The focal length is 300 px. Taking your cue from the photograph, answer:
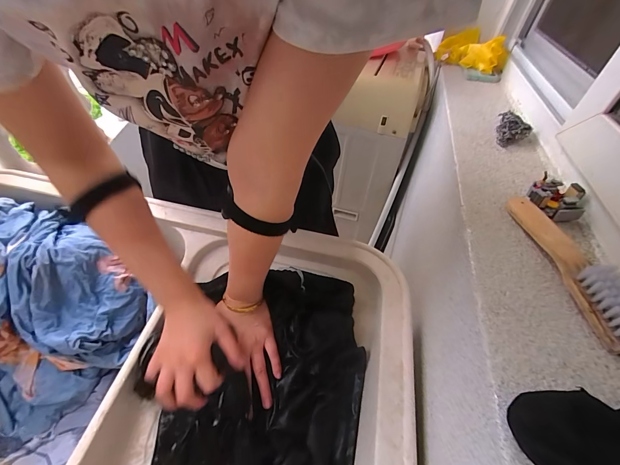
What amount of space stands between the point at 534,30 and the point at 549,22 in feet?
0.117

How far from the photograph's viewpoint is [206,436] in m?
0.370

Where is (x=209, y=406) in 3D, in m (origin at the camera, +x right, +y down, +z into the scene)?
(-0.128, 0.221, 0.381)

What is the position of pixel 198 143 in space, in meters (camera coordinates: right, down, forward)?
(-0.112, -0.089, 0.300)

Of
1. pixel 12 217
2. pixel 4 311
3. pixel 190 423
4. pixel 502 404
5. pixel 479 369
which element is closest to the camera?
pixel 502 404

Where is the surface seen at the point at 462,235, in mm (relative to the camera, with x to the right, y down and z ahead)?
(190, 4, 374)

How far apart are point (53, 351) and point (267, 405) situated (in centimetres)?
30.9

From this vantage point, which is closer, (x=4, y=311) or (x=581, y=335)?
(x=581, y=335)

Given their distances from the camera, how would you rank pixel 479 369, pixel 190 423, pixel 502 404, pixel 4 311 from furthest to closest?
pixel 4 311
pixel 190 423
pixel 479 369
pixel 502 404

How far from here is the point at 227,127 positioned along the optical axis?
0.954ft

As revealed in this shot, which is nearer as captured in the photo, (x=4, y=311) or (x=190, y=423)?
(x=190, y=423)

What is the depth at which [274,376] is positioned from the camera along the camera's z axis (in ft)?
1.382

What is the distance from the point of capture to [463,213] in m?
0.389

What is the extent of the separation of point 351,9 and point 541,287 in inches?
12.34

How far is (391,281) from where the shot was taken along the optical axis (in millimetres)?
467

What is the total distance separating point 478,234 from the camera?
0.365 meters

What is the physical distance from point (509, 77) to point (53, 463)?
1.057 m

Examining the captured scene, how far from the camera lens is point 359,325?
1.492 ft

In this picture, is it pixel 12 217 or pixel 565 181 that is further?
pixel 12 217

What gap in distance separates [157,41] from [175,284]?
0.919 ft

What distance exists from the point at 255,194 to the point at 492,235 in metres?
0.290

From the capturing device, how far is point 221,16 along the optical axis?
0.195 meters

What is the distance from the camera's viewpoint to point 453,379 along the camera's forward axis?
31.2 centimetres
